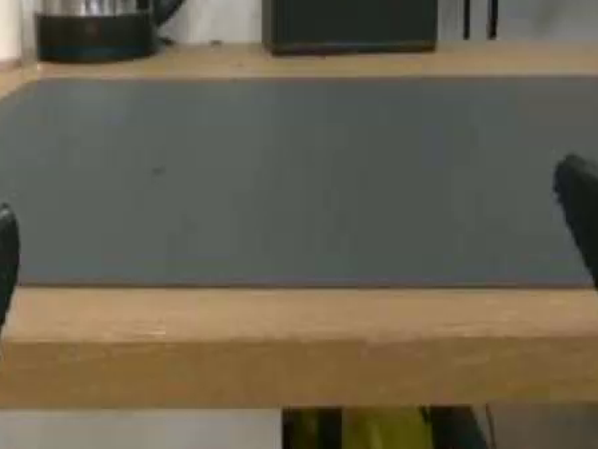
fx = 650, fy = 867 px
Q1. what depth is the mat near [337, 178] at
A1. 14.0 inches.

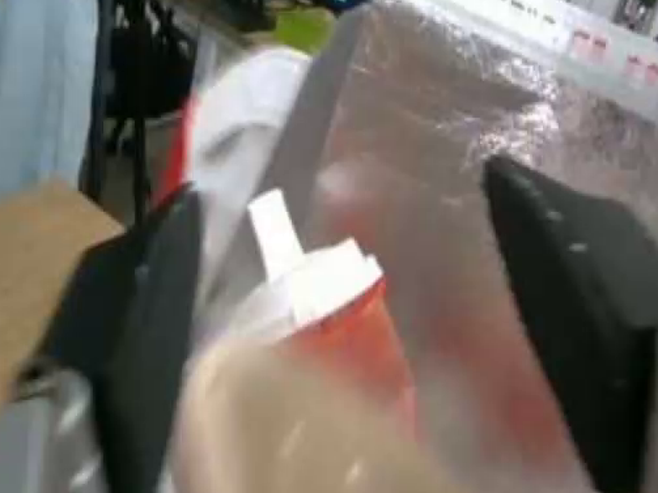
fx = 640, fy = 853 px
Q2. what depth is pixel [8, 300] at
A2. 18.8 inches.

